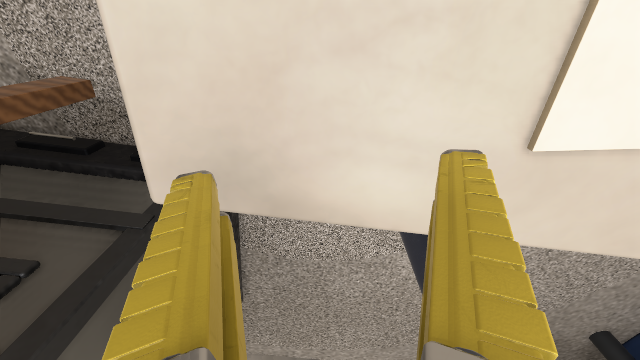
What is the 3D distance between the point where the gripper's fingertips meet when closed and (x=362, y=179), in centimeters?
25.7

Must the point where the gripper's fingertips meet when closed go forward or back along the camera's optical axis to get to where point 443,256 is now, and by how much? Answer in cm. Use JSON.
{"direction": "back", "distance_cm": 7.4}

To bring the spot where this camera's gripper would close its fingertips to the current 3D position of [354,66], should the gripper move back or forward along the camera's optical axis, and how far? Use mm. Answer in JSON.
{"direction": "forward", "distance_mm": 164}

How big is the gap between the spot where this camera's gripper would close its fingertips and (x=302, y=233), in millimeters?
1407

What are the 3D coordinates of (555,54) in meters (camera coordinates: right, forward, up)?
(0.284, 0.298, 0.152)

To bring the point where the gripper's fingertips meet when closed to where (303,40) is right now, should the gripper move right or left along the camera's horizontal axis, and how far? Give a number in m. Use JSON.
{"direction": "left", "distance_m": 0.023}

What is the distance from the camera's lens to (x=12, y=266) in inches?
25.65

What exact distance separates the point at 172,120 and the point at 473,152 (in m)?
0.373

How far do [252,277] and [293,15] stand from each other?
1.755 m

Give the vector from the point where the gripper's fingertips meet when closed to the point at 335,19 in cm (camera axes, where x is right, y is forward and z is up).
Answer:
(1.4, 13.8, 19.2)

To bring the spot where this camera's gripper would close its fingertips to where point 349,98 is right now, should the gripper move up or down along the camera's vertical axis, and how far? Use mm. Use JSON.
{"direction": "up", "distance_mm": 116}

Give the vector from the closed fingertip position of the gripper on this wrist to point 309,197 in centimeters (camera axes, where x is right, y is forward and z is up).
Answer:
(-2.1, 26.9, -2.2)

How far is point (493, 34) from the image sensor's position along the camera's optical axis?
11.39 inches

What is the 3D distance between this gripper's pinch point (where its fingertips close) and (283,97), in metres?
0.226

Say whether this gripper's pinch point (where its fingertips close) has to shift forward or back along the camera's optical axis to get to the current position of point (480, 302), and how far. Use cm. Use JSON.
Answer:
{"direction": "back", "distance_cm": 8.8}

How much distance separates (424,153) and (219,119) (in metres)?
0.303

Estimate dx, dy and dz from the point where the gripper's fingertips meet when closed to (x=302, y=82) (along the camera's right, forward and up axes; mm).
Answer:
(-26, 175, 134)

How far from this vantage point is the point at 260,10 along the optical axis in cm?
28.2

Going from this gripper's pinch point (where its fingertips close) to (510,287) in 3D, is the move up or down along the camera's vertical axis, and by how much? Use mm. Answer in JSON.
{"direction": "down", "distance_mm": 20}

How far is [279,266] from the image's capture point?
5.488 feet
